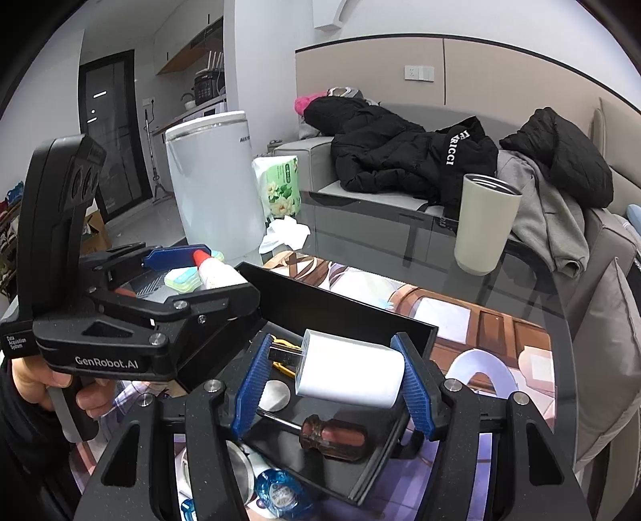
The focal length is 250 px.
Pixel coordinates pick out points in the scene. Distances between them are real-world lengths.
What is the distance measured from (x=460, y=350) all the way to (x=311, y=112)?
3.805 ft

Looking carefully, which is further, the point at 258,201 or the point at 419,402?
the point at 258,201

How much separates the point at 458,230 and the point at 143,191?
3279mm

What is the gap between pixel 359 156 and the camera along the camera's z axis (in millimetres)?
796

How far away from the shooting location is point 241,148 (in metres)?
0.302

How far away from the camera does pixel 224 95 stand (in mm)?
1136

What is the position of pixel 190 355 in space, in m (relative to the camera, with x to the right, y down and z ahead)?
(-0.121, 0.067, 0.177)

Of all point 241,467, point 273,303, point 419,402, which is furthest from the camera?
point 273,303

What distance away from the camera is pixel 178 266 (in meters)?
0.178

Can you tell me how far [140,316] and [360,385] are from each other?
0.334 ft

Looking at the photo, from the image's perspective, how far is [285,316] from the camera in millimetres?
226

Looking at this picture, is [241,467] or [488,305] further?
[488,305]

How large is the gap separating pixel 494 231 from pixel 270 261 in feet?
1.030

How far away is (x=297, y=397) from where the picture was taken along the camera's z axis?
183mm

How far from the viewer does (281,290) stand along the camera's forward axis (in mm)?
207

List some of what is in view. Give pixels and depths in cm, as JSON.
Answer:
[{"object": "brown-handled screwdriver", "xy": [332, 437], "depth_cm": 13.2}, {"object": "white plug adapter", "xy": [352, 370], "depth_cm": 9.0}, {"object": "bottle", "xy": [218, 272], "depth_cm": 14.5}]

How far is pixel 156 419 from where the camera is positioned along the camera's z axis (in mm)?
52

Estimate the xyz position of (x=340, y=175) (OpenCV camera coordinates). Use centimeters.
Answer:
(3.0, -37.2, 84.7)
